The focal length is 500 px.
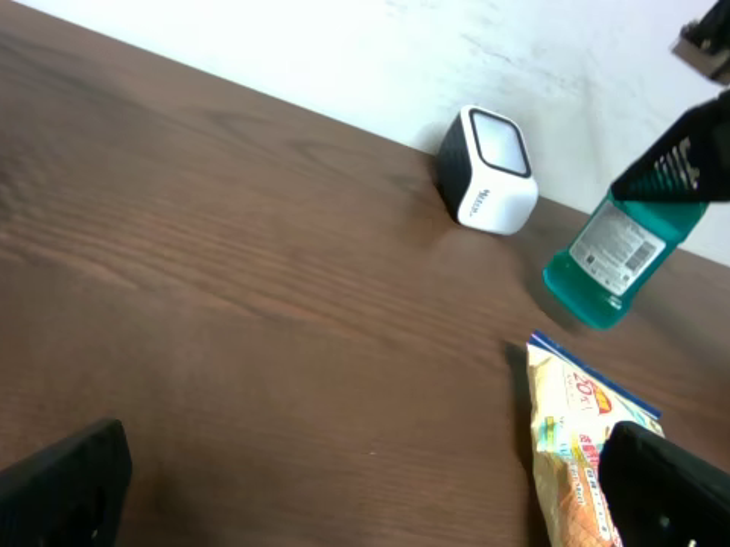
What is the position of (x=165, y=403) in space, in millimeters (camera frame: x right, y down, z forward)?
(-102, 66, 250)

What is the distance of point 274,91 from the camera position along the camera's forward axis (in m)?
0.572

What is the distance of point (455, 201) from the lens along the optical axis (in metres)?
0.523

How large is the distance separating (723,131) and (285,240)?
0.997 feet

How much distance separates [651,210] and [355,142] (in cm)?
32.2

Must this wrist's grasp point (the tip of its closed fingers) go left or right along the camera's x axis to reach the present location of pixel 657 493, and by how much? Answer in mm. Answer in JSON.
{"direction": "right", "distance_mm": 48}

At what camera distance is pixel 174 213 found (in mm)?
357

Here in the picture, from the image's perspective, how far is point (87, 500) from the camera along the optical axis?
8.1 cm

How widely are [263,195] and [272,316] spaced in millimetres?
138

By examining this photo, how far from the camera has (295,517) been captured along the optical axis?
0.234 meters

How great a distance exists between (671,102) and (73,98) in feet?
2.190

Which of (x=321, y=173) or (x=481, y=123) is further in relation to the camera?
(x=481, y=123)

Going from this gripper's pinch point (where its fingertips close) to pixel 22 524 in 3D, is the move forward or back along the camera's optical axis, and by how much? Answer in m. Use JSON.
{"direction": "back", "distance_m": 0.029}

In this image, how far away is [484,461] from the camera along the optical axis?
0.306 meters

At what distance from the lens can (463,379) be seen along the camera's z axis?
35.3cm

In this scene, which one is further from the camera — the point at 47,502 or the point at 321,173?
the point at 321,173

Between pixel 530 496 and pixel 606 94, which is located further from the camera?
pixel 606 94

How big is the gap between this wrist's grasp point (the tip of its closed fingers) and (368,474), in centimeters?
18.7

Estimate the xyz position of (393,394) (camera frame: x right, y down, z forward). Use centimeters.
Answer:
(1.8, 7.7, 31.6)

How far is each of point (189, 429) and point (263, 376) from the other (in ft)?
0.175

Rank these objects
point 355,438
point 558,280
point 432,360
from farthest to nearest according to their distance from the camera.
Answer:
1. point 558,280
2. point 432,360
3. point 355,438

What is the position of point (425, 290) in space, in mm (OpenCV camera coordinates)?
(50, 15, 413)

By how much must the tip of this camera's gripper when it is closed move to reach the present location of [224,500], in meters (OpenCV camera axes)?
(-0.064, 0.071, 0.132)

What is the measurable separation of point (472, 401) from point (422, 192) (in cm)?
27.6

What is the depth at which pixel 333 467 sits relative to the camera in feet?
0.858

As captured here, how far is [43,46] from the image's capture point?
0.451m

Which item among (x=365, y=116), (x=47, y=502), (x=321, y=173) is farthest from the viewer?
(x=365, y=116)
